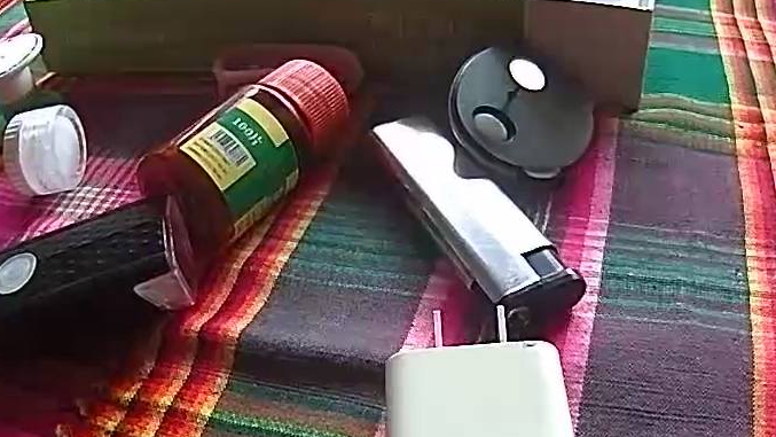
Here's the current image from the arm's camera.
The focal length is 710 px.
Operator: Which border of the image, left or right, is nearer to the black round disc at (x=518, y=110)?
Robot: Right
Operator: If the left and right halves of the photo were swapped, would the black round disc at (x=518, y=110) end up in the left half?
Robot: Yes
